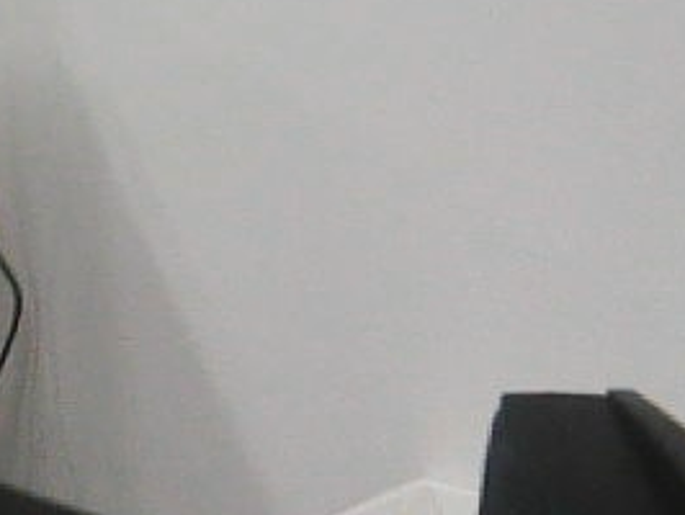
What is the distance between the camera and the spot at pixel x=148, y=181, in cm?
115 centimetres.
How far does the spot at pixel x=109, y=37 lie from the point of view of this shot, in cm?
116 centimetres.
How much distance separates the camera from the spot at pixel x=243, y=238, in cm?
108 centimetres.
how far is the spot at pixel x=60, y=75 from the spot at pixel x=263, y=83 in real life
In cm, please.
28 centimetres.
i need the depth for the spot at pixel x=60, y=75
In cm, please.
122 centimetres.
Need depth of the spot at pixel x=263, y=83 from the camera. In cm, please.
104 centimetres.
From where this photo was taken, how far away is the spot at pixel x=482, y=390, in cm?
94 centimetres.
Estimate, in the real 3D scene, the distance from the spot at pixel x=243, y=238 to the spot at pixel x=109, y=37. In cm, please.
25 centimetres.
